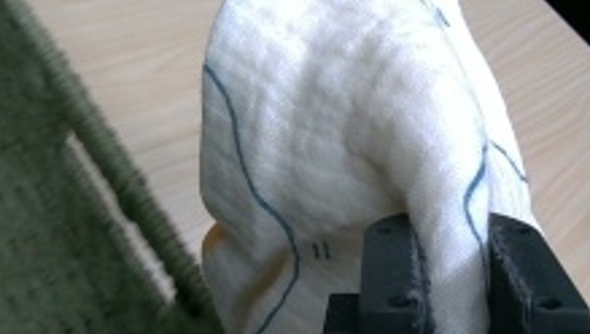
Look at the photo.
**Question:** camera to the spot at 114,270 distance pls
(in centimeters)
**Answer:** 24.6 centimeters

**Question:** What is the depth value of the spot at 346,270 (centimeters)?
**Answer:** 12.7 centimeters

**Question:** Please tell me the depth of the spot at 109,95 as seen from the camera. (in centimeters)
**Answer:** 35.6 centimeters

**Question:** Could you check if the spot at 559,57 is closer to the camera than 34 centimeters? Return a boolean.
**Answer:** False

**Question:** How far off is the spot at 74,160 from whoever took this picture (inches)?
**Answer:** 9.5 inches

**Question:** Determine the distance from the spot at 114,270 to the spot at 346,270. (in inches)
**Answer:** 5.8 inches

